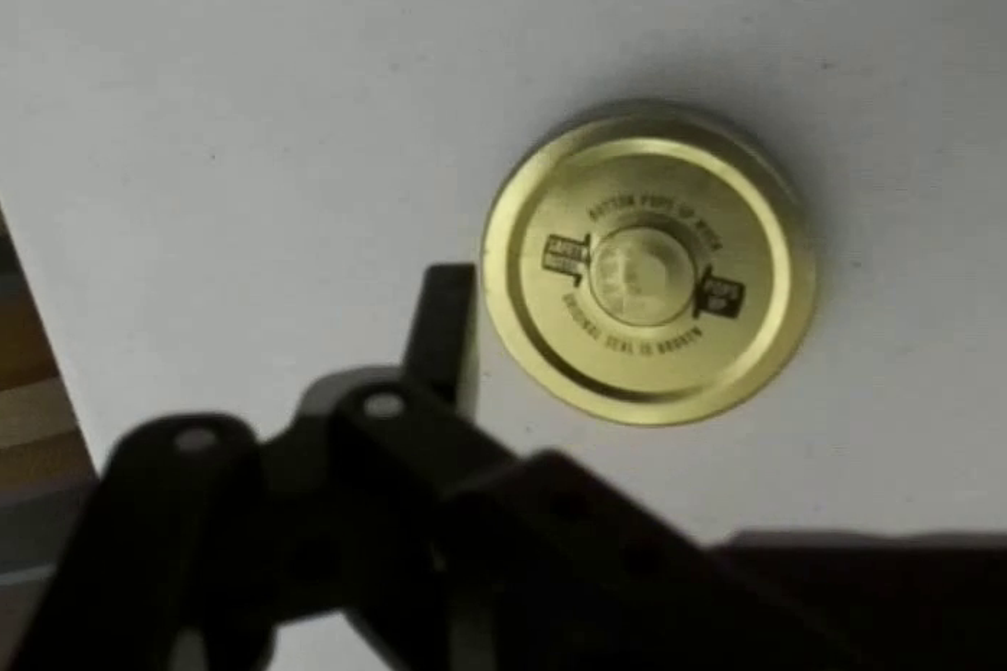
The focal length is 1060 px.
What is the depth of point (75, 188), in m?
0.228
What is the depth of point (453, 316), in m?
0.137
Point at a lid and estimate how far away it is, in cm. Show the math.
Pixel: (648, 375)
Endpoints: (532, 151), (766, 384)
Size in pixels = √((766 − 532)² + (384 − 151)²) = 330 px
True size ≈ 6.4 cm
Depth = focal length × true size ÷ size in pixels = 1060 × 6.4 ÷ 330 = 20.6 cm
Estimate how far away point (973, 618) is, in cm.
8.7
